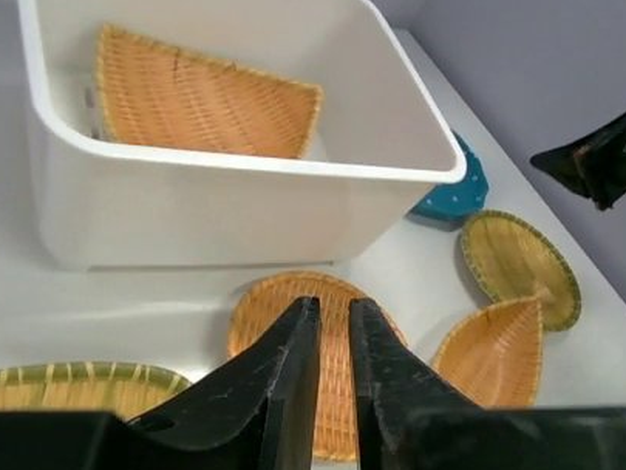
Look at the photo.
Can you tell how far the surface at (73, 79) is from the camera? 58.0 cm
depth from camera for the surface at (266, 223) 47.3 cm
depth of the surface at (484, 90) 96.2 cm
